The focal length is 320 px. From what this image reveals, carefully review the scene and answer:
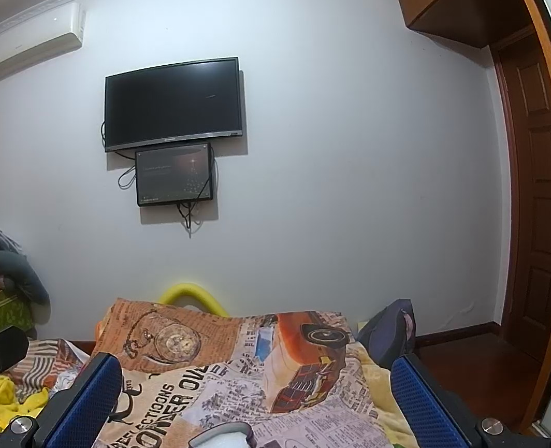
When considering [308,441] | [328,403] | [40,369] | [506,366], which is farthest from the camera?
[506,366]

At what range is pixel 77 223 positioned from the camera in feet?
5.058

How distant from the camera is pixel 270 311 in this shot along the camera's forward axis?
167.5 centimetres

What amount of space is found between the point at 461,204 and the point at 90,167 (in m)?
2.180

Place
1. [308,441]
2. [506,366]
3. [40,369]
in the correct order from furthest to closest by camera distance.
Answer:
[506,366], [40,369], [308,441]

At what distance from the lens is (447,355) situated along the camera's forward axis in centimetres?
165.3

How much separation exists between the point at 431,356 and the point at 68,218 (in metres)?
2.296

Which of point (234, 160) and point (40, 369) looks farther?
point (234, 160)

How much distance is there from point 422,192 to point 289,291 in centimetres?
96.1

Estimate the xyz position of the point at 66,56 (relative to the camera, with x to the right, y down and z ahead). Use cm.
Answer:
(-123.6, -109.3, 146.6)

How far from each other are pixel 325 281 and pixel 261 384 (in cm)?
115.1

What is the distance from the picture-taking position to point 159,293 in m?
1.614

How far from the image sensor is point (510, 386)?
120.5cm

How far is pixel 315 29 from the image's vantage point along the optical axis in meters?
1.606

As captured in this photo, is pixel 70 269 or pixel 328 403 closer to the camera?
pixel 328 403

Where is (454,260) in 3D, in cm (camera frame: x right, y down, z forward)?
(112.6, 19.1, 177.8)

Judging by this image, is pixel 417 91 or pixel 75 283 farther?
pixel 417 91

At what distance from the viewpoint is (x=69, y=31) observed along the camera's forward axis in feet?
4.354

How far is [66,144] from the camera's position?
150.8 centimetres

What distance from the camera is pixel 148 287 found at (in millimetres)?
1606

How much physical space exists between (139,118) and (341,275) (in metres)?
1.353

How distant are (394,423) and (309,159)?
1336 mm

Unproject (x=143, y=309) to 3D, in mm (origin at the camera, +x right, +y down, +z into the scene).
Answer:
(-390, 248, 867)
